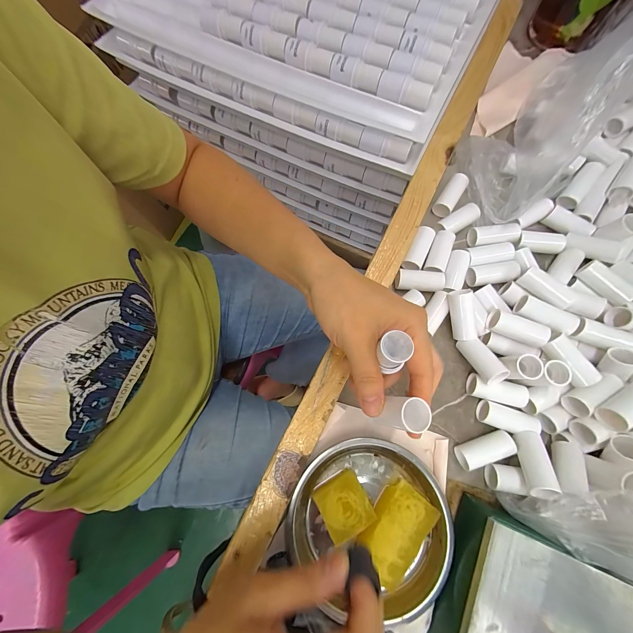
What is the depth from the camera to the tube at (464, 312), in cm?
25.6
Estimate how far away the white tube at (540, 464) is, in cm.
22.1
